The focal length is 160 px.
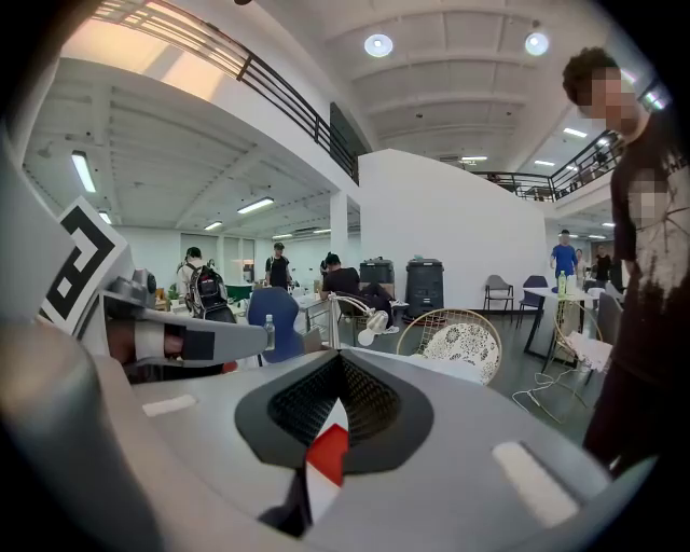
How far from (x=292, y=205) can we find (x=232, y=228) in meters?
2.373

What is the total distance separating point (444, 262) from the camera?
263.7cm

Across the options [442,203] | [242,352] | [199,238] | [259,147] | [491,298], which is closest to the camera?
[242,352]

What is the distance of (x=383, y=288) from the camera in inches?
86.80

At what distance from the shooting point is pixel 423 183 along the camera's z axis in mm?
2732

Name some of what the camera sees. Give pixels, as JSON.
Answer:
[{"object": "tray", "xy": [327, 453]}]

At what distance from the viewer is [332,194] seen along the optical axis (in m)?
2.832

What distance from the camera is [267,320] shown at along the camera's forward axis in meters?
1.009

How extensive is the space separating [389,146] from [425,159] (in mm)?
2710

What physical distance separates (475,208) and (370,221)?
6.705 feet

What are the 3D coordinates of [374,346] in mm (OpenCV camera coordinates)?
(374, 878, 1811)

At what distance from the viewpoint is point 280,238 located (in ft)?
17.906

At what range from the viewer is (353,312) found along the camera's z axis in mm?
1865

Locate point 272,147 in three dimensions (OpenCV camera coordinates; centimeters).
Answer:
(-79.5, -140.9, 148.4)

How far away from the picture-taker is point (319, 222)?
5.078 metres

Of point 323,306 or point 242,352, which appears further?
point 323,306

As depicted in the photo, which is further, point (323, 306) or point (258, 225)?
point (258, 225)

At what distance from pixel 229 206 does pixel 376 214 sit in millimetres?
3530
